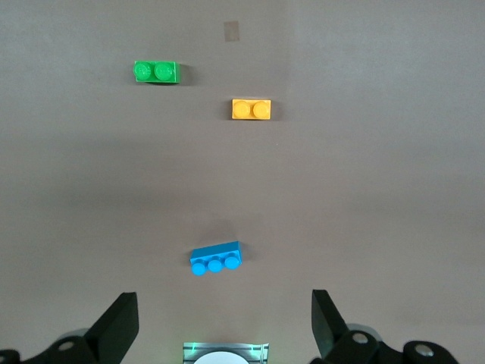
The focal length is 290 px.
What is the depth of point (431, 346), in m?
0.094
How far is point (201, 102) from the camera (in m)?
0.508
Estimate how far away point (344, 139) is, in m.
0.532
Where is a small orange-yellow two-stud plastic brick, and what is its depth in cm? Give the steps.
Position in the image: (245, 109)
Opposite edges: (233, 109), (270, 110)
Apparent size = √((270 - 233)² + (110 - 109)²) = 37 px
Actual size ≈ 5.9 cm
Depth = focal length × actual size / apparent size = 290 × 5.9 / 37 = 46.2 cm
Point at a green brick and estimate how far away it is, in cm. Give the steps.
Position in the image: (148, 71)
Opposite edges: (133, 72), (179, 72)
Apparent size = 179 - 133 = 46 px
Actual size ≈ 6.9 cm
Depth = focal length × actual size / apparent size = 290 × 6.9 / 46 = 43.5 cm
